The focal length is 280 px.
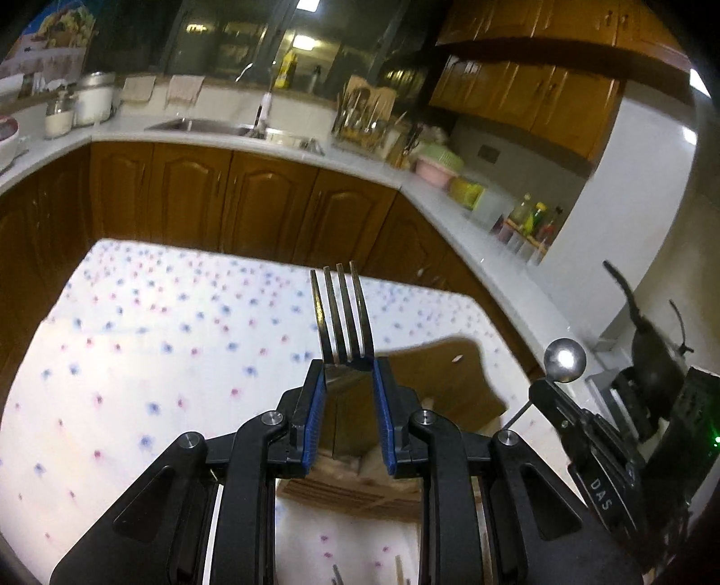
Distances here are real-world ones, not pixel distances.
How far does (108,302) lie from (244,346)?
0.202 meters

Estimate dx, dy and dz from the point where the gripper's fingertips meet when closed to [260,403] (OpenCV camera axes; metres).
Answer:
(-0.087, 0.075, 0.129)

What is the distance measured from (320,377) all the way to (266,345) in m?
0.228

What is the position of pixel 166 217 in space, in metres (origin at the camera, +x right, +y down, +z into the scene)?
(-0.783, -0.340, 0.991)

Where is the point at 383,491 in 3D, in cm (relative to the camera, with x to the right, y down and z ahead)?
(2.2, 11.6, 13.4)

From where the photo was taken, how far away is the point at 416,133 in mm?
1276

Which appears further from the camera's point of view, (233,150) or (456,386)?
(233,150)

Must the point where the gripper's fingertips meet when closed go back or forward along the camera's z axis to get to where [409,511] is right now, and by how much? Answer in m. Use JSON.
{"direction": "forward", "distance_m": 0.038}

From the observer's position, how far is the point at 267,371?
0.293 metres

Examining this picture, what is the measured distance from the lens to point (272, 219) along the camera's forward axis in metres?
1.121

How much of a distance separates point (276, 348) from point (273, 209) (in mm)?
903

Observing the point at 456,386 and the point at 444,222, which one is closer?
the point at 456,386

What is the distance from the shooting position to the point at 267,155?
0.935 meters

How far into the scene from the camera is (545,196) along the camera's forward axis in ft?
3.107

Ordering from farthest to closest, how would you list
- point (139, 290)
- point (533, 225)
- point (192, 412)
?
1. point (533, 225)
2. point (139, 290)
3. point (192, 412)

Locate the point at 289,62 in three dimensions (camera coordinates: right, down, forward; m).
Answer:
(-0.297, -1.212, 1.046)

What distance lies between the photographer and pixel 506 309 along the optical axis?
55.6 centimetres

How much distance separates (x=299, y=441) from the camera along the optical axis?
0.072 metres

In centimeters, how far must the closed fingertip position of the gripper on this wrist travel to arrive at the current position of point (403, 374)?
4.9

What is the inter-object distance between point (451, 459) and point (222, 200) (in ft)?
3.857

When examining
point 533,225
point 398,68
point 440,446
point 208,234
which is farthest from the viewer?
point 398,68

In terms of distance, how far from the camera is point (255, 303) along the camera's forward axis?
365 millimetres

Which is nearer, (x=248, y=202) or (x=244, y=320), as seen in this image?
(x=244, y=320)

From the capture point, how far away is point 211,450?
0.068 metres

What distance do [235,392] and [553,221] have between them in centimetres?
121.7

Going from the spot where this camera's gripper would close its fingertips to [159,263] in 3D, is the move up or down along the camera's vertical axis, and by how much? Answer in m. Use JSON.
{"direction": "up", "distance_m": 0.084}

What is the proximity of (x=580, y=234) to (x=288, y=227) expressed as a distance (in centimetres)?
111.9
